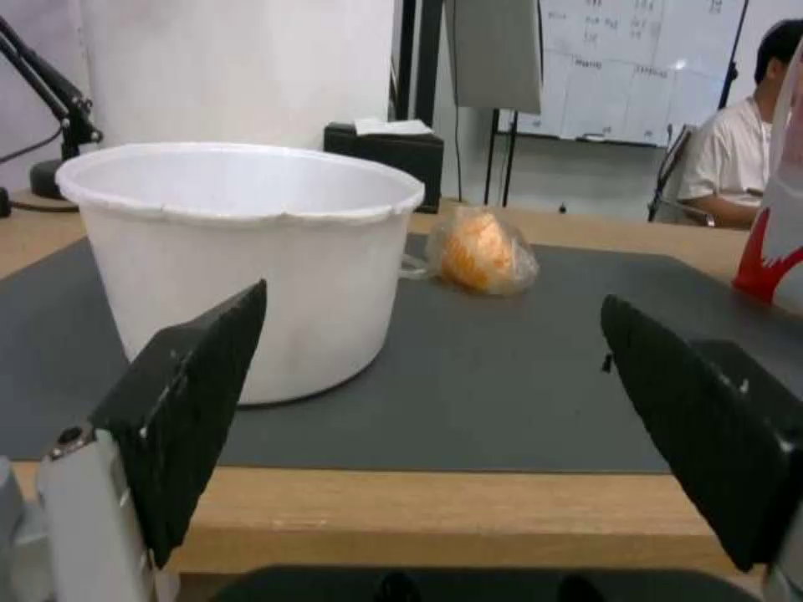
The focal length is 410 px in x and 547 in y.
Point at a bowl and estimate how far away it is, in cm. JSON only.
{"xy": [243, 252], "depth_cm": 19.8}
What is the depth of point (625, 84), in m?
2.747
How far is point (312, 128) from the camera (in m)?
0.771
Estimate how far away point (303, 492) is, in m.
0.206
